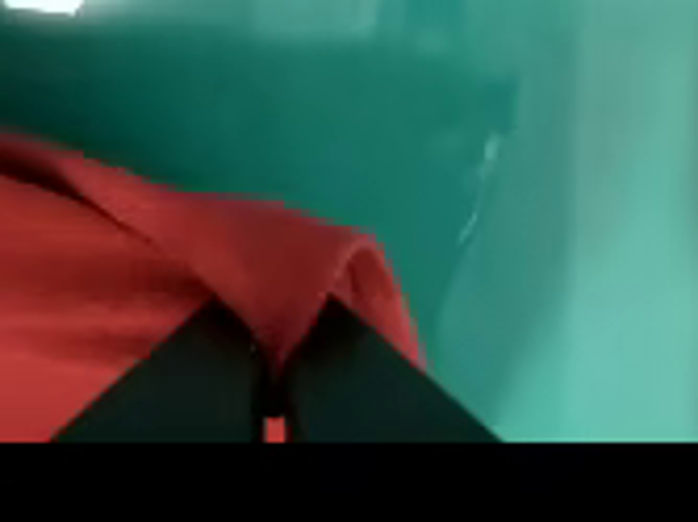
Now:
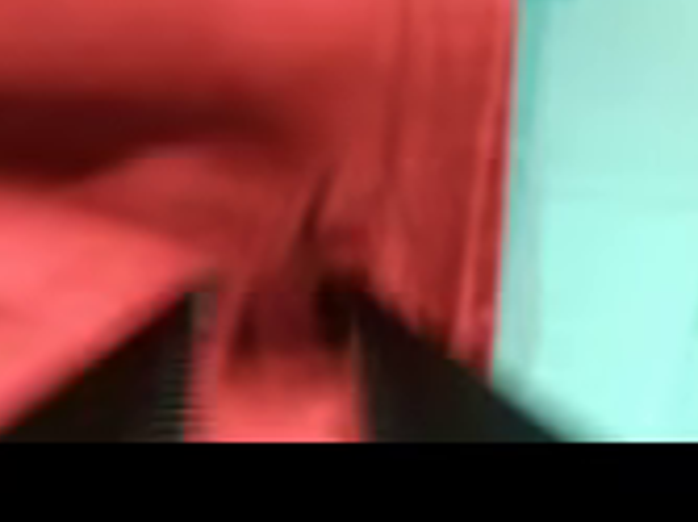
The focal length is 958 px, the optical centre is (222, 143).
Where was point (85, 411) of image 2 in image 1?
on the gripper
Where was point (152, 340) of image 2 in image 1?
on the gripper
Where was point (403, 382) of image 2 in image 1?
on the gripper
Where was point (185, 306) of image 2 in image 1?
on the gripper
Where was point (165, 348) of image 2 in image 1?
on the gripper
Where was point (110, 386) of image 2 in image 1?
on the gripper
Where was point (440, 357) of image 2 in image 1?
on the gripper
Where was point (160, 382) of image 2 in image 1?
on the gripper
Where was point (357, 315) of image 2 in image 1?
on the gripper
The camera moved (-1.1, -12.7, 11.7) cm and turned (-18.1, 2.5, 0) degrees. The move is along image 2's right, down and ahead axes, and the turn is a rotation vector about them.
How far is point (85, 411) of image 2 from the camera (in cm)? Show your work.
Match in image 1: it moves with the camera, so can't triangulate
Depth by eye ≈ 11.2 cm
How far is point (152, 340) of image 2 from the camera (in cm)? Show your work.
Match in image 1: it moves with the camera, so can't triangulate
Depth by eye ≈ 13.3 cm
